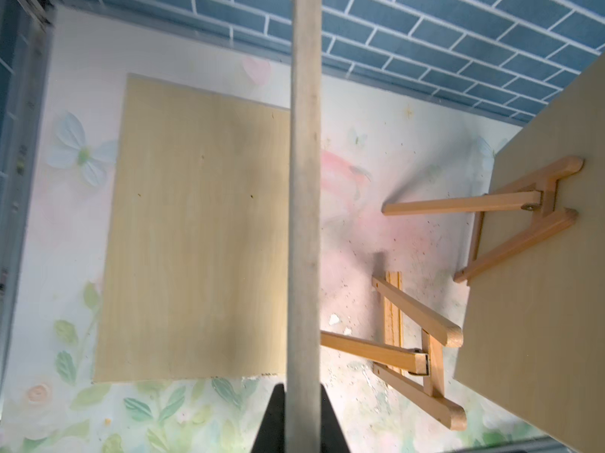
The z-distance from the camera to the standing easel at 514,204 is 37 cm.
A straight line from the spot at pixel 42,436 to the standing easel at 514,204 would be 73 cm long.
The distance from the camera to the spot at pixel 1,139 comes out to 39 cm.
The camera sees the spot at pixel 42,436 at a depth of 33 cm.
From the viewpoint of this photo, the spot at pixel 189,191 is 43 cm away.
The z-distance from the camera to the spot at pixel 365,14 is 45 cm.
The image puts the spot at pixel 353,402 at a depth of 46 cm.
